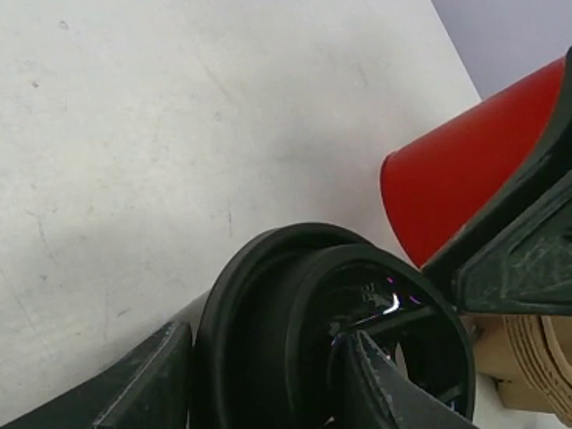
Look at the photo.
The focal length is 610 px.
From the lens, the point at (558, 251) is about 16.8 centimeters away.
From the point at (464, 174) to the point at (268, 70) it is 13.2 centimeters.
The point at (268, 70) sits 36.3 centimeters from the camera.
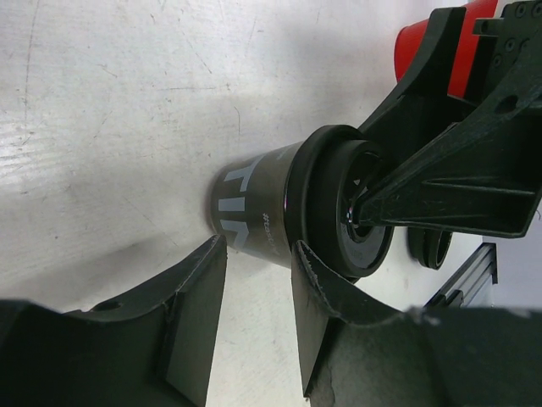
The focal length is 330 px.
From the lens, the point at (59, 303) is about 17.4 centimeters away.
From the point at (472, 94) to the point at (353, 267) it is 13.1 centimeters.
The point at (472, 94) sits 19.8 centimeters from the camera.
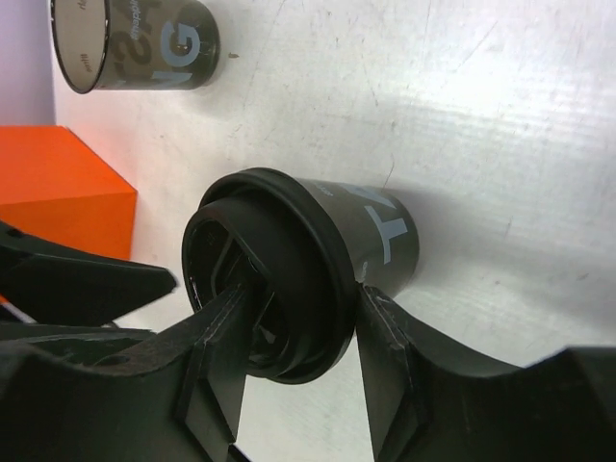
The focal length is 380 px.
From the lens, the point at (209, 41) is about 27.6 centimeters away.
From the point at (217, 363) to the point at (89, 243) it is 37.0 centimeters.
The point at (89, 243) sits 39.5 centimeters from the camera.
